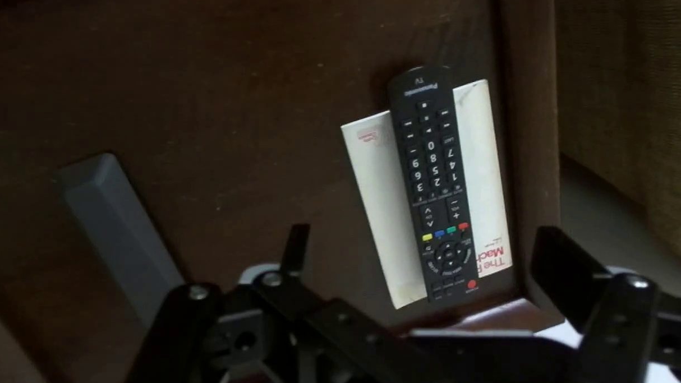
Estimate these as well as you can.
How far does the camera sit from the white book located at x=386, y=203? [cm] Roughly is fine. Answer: 36 centimeters
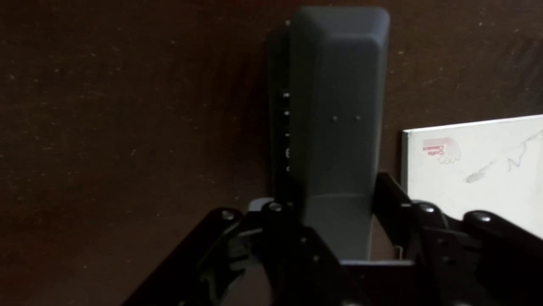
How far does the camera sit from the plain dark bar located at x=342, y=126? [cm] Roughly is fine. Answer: 14 centimeters
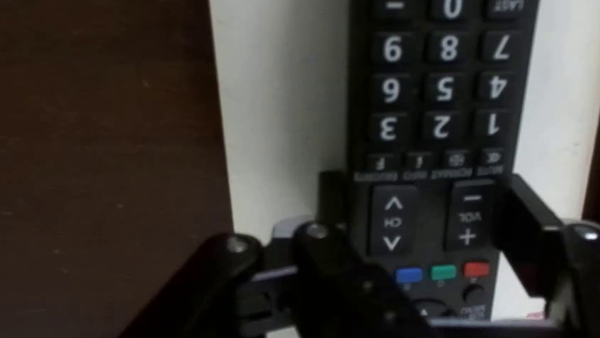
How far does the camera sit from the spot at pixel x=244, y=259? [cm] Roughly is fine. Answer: 11 centimeters
